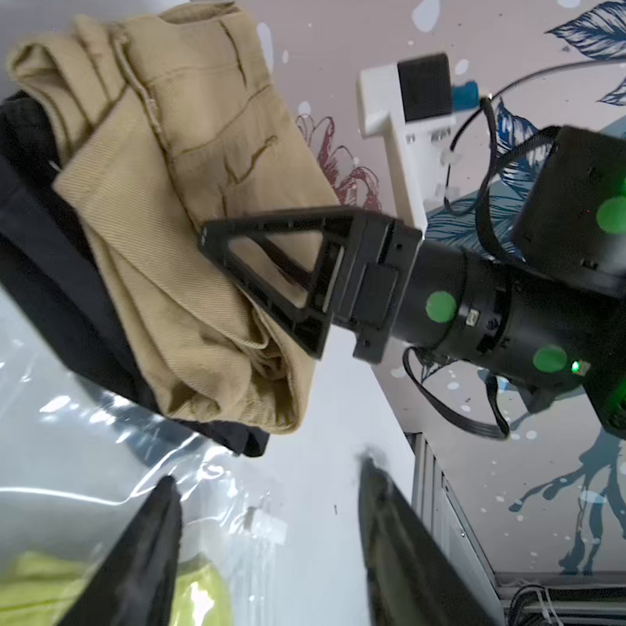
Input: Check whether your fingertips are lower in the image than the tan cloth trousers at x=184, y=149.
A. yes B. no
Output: A. yes
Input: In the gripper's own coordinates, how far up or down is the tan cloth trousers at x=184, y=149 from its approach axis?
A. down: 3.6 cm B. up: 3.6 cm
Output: B. up: 3.6 cm
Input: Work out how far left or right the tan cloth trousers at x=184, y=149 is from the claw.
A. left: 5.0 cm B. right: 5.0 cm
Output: A. left: 5.0 cm
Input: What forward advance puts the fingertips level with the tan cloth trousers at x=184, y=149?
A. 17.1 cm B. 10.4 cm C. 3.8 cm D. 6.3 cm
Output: A. 17.1 cm
